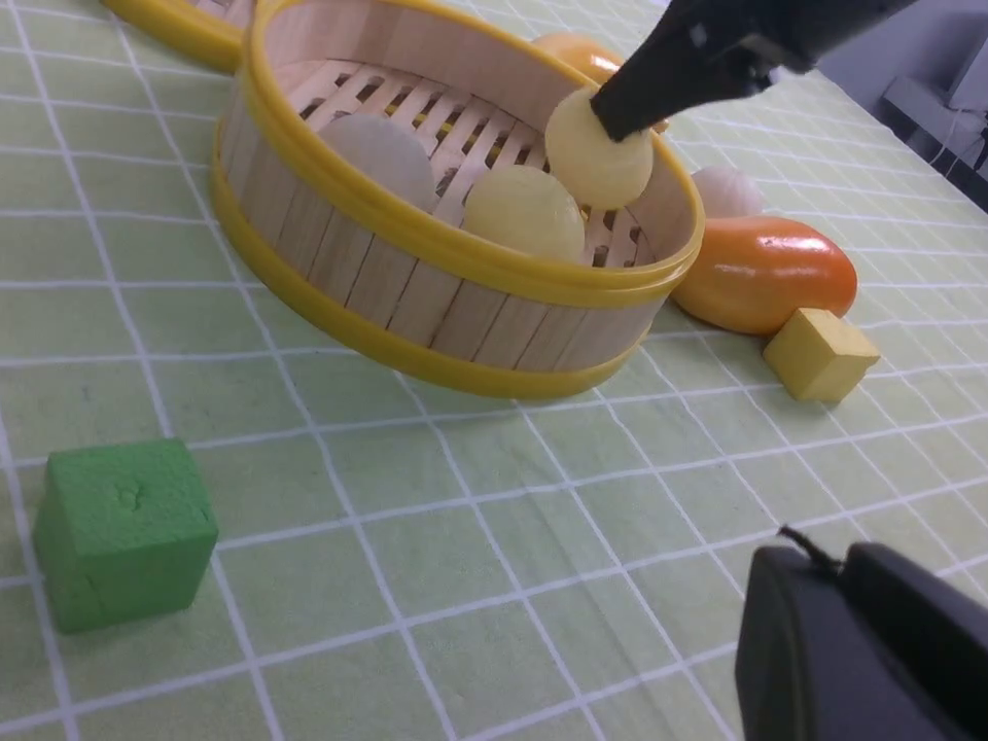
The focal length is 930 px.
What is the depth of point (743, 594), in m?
0.35
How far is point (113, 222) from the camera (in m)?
0.36
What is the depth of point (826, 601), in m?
0.10
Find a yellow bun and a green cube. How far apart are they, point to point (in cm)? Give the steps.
Yellow bun: pixel (598, 166), depth ≈ 43.2 cm
Green cube: pixel (127, 523), depth ≈ 23.0 cm
Gap in the image plane ≈ 19.9 cm
Depth gap = 43.2 − 23.0 = 20.2 cm
Distance = √(gap in the image plane² + depth gap²) = √(19.9² + 20.2²) = 28.4 cm
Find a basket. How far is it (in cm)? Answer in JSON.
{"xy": [497, 322], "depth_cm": 35.0}
